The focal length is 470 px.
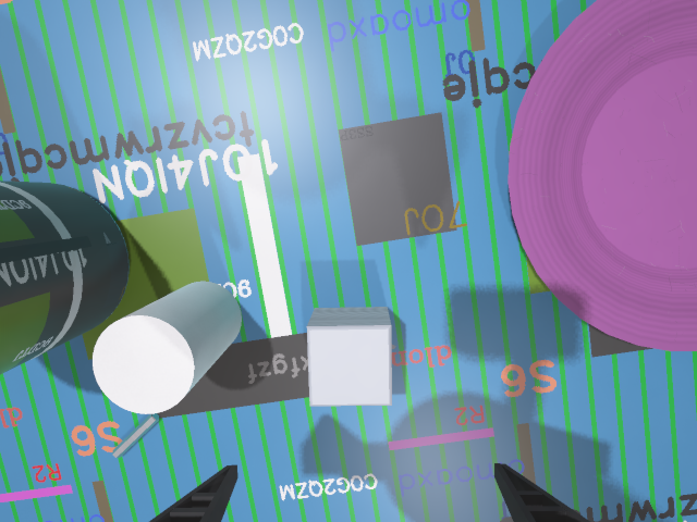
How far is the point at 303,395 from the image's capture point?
0.23 m

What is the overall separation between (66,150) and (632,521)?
33.2 centimetres

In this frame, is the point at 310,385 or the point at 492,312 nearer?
the point at 310,385

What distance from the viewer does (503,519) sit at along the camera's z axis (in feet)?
0.79

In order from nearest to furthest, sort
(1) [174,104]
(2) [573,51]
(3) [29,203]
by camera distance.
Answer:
(3) [29,203] < (2) [573,51] < (1) [174,104]

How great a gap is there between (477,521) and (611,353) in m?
0.11

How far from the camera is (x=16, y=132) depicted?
0.720 ft

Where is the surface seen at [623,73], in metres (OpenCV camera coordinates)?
(0.119, -0.081, 0.202)

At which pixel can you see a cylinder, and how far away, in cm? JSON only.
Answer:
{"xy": [166, 347], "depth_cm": 16.4}

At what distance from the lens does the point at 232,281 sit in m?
0.23

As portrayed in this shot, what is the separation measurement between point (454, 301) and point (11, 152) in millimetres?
221

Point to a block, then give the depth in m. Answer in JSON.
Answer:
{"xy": [350, 357], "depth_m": 0.194}

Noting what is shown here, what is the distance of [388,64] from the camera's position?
0.21 meters

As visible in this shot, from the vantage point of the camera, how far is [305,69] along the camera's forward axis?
0.21 metres

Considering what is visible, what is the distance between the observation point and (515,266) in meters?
0.22

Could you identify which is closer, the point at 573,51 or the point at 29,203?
the point at 29,203

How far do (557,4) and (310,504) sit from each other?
0.867ft

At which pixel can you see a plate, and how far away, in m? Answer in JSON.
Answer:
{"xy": [614, 171], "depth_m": 0.210}

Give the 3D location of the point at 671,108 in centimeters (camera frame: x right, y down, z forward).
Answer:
(14.2, -6.7, 20.6)

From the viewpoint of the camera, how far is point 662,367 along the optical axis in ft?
0.74
